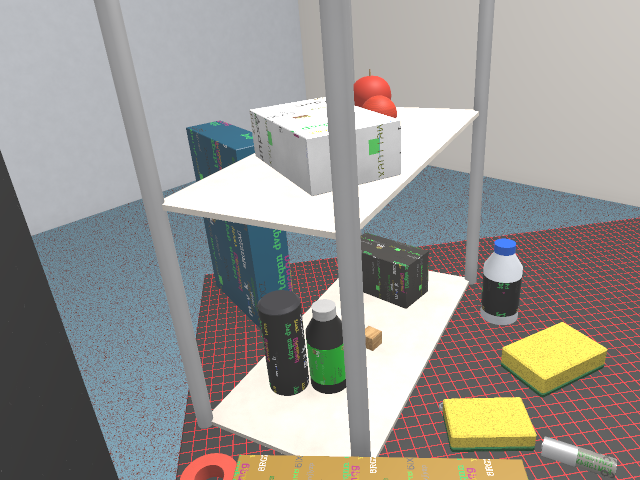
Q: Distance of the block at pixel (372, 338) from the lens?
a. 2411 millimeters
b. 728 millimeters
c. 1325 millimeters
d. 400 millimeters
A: b
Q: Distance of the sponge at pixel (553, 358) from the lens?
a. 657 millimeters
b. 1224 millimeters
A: a
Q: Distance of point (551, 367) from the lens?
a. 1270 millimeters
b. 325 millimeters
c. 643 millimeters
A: c
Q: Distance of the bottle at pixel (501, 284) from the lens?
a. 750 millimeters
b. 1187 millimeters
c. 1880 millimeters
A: a
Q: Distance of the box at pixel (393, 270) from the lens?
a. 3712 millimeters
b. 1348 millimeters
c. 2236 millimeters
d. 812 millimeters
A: d
